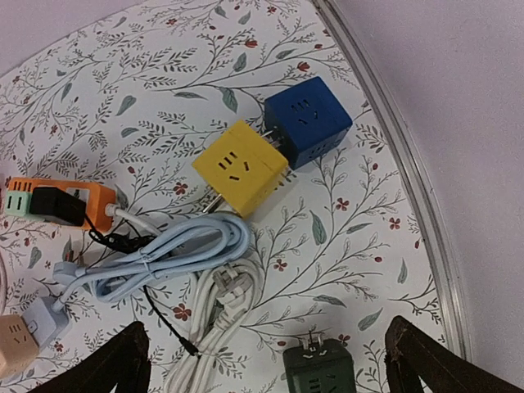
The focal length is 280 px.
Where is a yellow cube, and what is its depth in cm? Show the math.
Location: (239, 168)
Endpoints: (217, 192), (267, 141)
Apparent size = sqrt((267 - 217)^2 + (192 - 141)^2) = 71 px
True size ≈ 5.8 cm
Depth = focal length * true size / apparent size = 280 * 5.8 / 71 = 22.9 cm
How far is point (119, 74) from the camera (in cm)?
31.2
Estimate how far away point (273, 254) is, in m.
0.27
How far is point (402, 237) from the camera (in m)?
0.27
